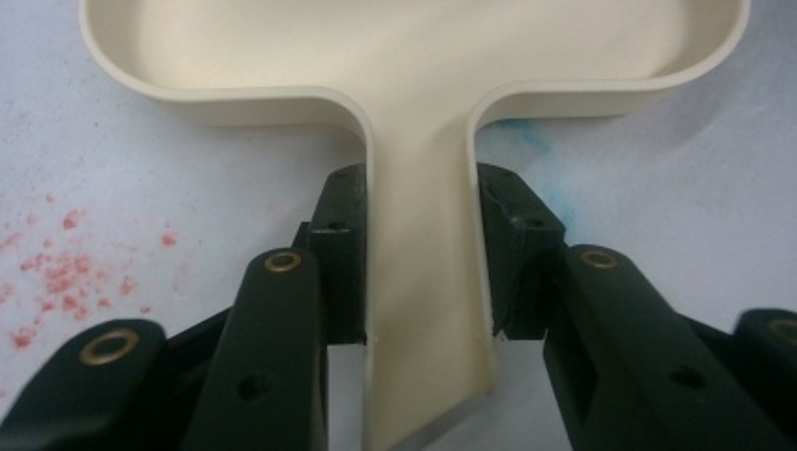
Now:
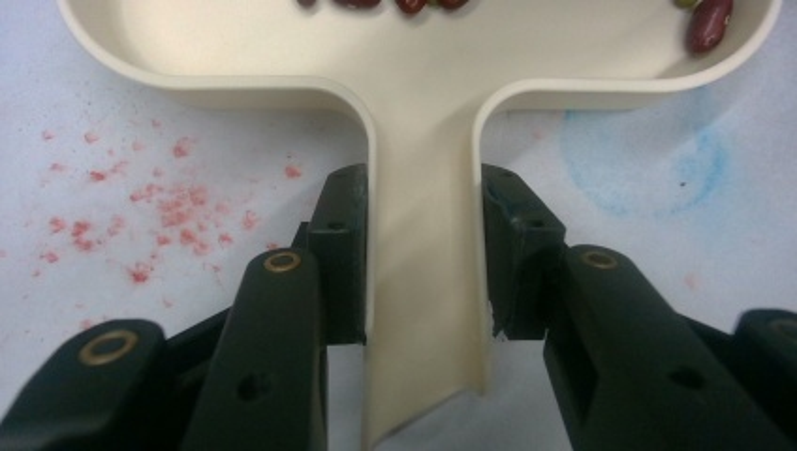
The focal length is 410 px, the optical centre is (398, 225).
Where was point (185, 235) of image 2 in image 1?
[69, 301]
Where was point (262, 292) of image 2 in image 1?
on the gripper
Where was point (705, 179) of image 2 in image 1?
hidden
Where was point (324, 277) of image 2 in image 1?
on the gripper
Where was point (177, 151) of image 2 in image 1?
[68, 222]
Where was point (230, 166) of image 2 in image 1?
[114, 235]
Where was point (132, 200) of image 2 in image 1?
[24, 268]
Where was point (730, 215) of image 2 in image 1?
hidden
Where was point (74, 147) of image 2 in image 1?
out of view
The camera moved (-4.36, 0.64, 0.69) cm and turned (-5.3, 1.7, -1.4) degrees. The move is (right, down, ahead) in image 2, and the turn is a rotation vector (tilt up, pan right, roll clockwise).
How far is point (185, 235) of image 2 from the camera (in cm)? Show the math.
Same point in image 1: (69, 301)
Lens distortion: small
With the camera's turn undone = (69, 301) rotated by (5.3, -1.7, 1.4) degrees = (51, 255)
Parallax in x = 51 - 185 = -134 px
Pixels from centre = 51 - 398 = -347 px
Depth = (focal length * move right - pixels from centre * move ahead) / parallax = (410 * (-4.36) - (-347) * 0.69) / (-134) = (-1787.6 - (-239.43)) / (-134) = -1548.17 / (-134) = 11.6 cm
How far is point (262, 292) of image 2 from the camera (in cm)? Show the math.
Same point in image 1: it moves with the camera, so can't triangulate
Depth ~ 6.5 cm
